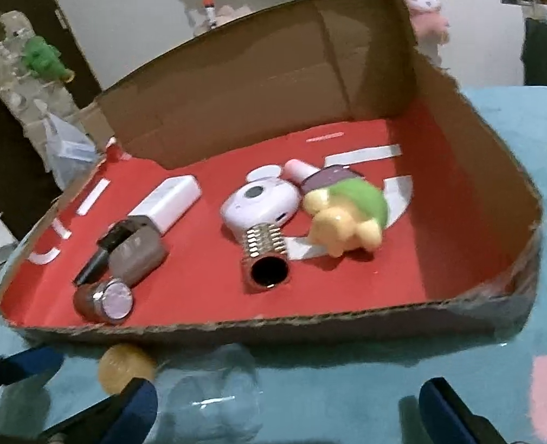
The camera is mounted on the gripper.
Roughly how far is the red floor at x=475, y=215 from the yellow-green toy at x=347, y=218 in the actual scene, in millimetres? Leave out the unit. 64
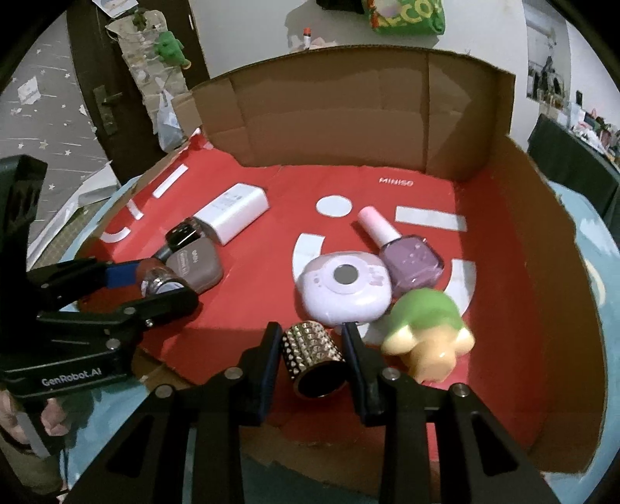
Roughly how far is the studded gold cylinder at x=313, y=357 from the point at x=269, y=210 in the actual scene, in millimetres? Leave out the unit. 161
